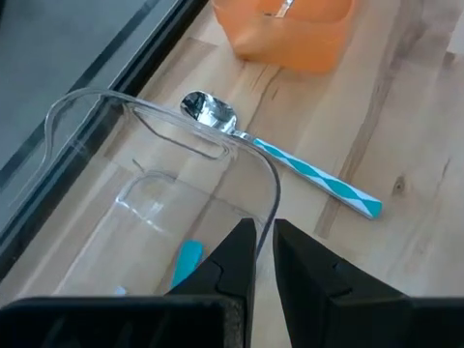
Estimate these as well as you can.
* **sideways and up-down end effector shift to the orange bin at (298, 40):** Right: 4 cm; up: 7 cm.
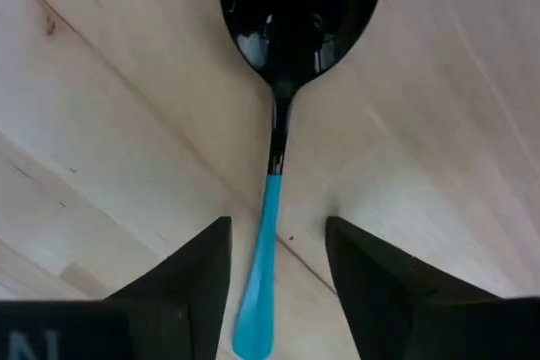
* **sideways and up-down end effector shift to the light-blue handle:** Left: 1 cm; down: 3 cm.
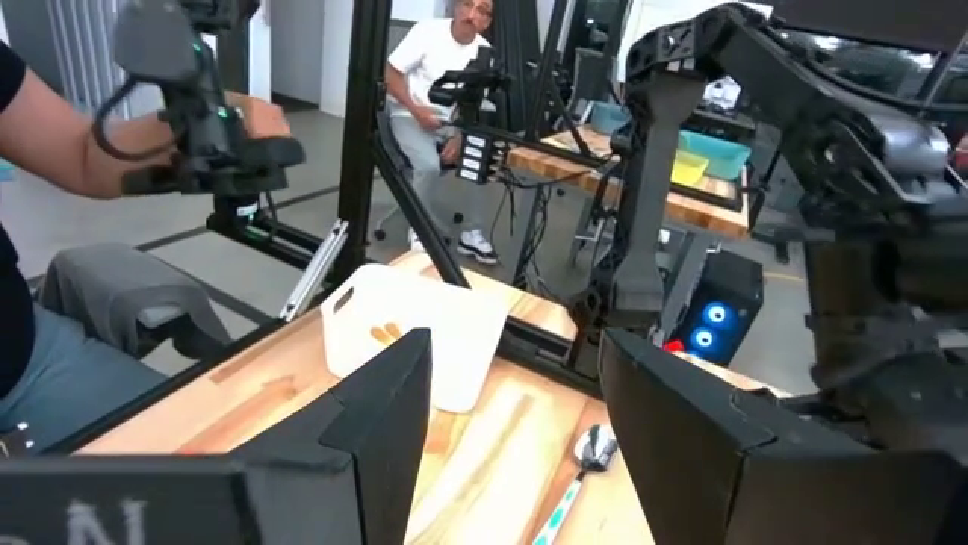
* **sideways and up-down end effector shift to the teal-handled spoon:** Right: 11 cm; down: 30 cm.
